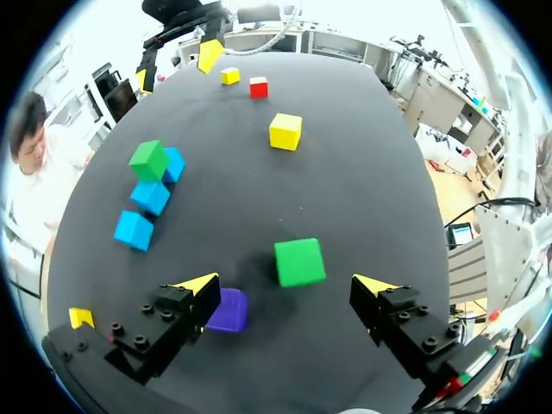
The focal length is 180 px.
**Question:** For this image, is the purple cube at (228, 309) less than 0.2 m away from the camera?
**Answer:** yes

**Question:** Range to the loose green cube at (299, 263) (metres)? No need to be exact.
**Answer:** 0.12 m

